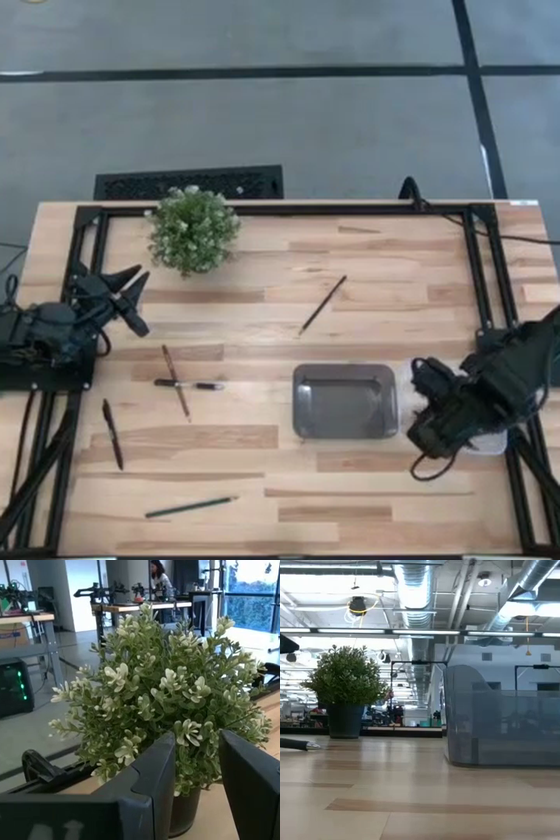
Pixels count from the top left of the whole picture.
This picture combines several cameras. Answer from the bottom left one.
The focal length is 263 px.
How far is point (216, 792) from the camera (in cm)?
33.4
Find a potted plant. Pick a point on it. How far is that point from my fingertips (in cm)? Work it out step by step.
Where the fingertips would meet: pixel (195, 743), depth ≈ 11.0 cm
Potted plant: pixel (161, 694), depth ≈ 18.5 cm
Forward = object depth − fingertip depth = 18.5 − 11.0 = 7.5 cm
Right of the fingertips ≈ -1.7 cm
Down from the fingertips ≈ -2.1 cm
Distance = √(forward² + right² + down²) = √(7.5² + (-1.7)² + (-2.1)²) = 8.0 cm
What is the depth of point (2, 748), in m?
1.932
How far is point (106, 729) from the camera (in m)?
0.213
